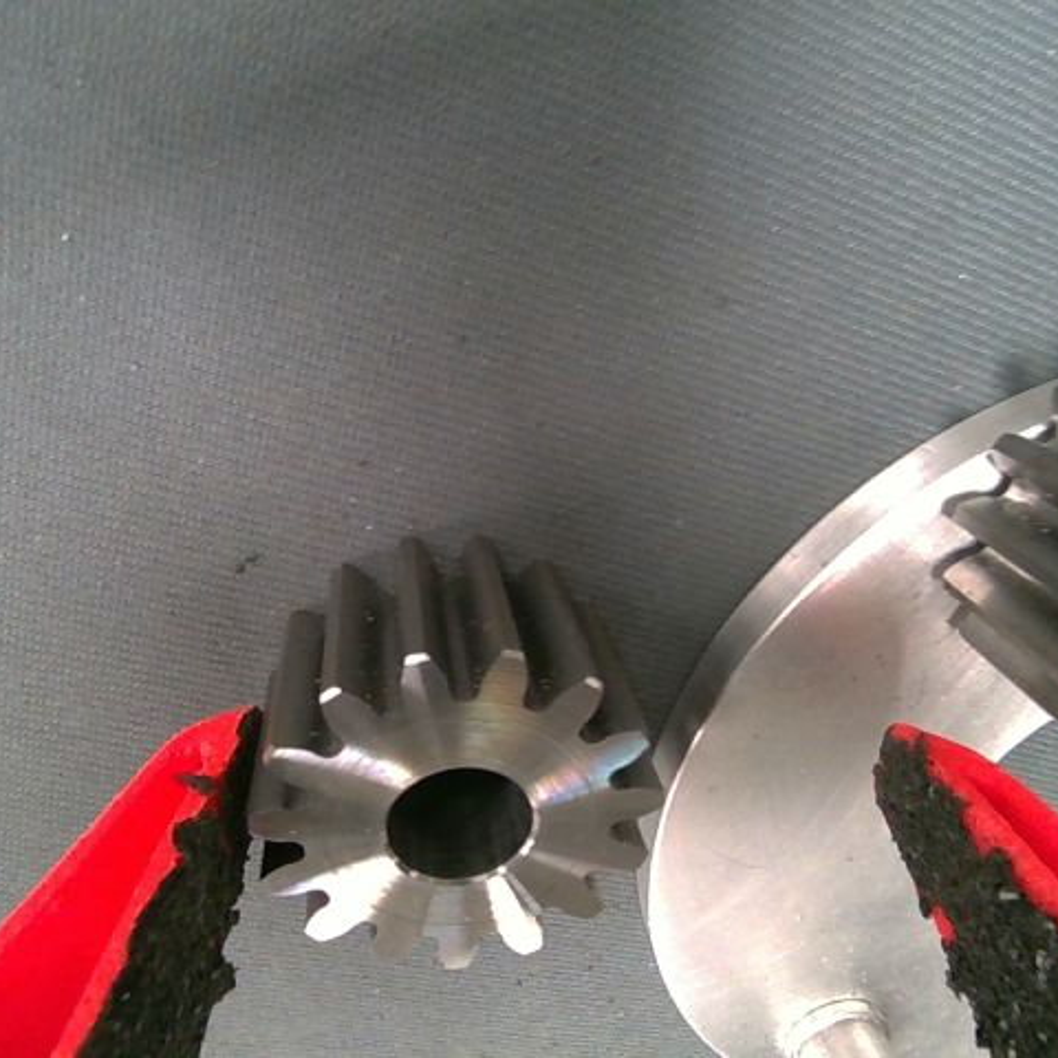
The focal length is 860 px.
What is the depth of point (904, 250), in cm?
9.6
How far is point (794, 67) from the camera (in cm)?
8.6
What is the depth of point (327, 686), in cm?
7.9
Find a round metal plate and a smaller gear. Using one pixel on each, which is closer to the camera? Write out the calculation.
Round metal plate: pixel (779, 891), depth: about 12.9 cm
Smaller gear: pixel (466, 761), depth: about 8.2 cm
Compare the depths: 8.2 < 12.9
Closer to the camera: smaller gear
